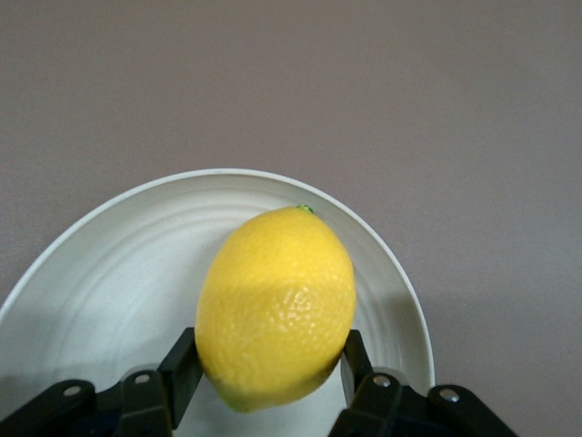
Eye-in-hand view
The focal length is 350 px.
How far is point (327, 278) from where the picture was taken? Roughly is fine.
13 centimetres
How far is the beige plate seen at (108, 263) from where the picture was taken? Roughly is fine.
16 centimetres
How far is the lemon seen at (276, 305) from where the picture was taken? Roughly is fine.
12 centimetres
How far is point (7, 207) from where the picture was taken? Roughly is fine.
16 centimetres
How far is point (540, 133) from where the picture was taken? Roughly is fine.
28 centimetres
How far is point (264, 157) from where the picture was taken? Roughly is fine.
21 centimetres
